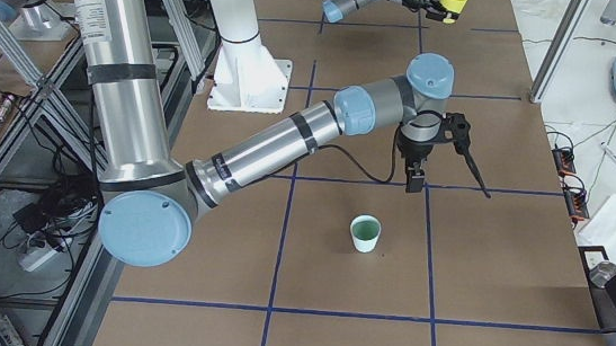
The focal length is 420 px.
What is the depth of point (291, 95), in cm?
145.9
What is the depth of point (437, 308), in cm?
102.7
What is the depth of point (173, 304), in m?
1.03
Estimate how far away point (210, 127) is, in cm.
137.2
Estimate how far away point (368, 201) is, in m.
1.21
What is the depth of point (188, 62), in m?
1.39
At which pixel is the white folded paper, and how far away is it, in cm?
(610, 224), 126.4 cm
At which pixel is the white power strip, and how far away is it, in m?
(28, 262), 1.867 m
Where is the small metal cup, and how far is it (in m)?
(601, 273), 1.090 m
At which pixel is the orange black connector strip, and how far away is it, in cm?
(564, 159), 138.2 cm
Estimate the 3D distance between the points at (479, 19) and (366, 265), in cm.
121.5
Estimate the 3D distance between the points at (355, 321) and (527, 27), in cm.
157.5
